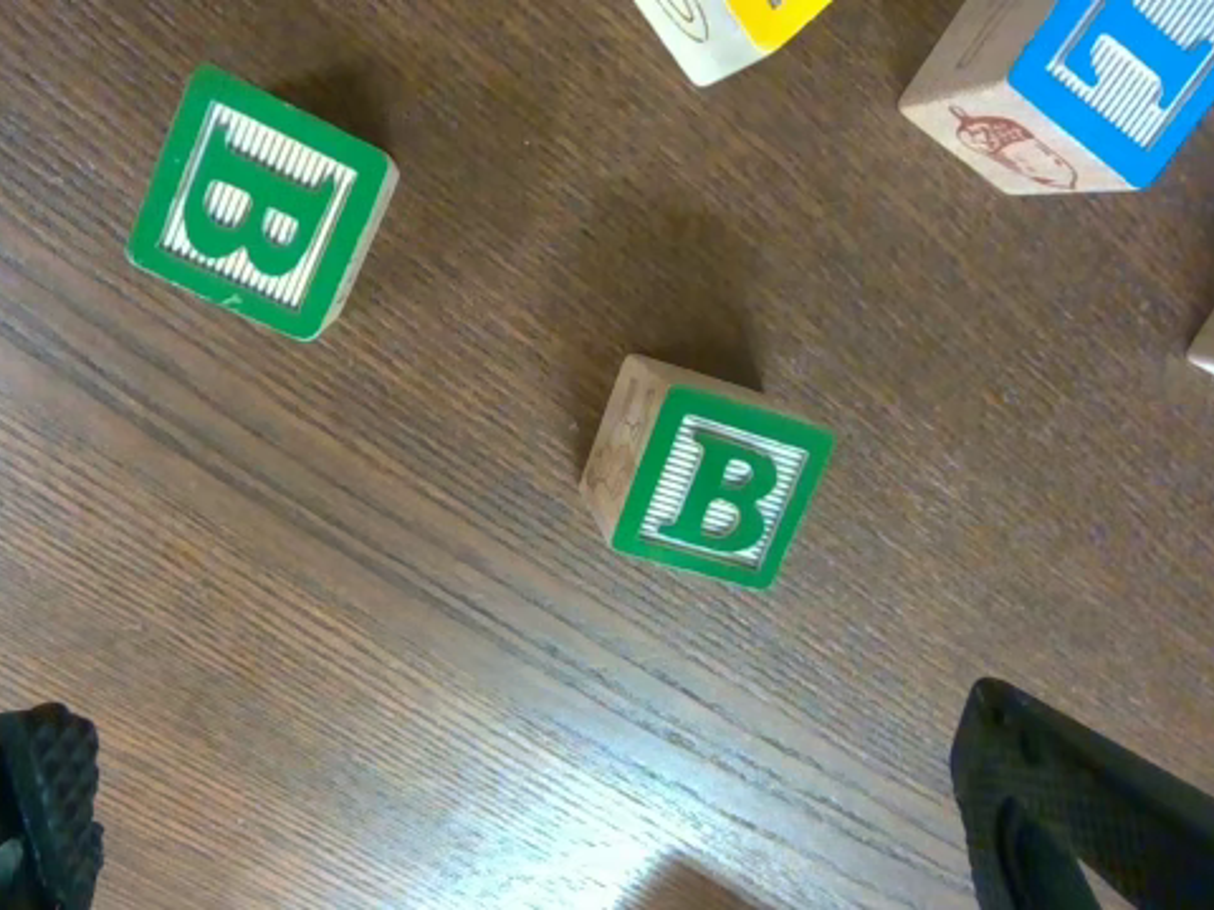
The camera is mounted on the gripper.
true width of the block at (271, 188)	32 millimetres
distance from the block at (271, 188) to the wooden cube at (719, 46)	74 millimetres
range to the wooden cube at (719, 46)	130 millimetres
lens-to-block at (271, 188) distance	120 millimetres
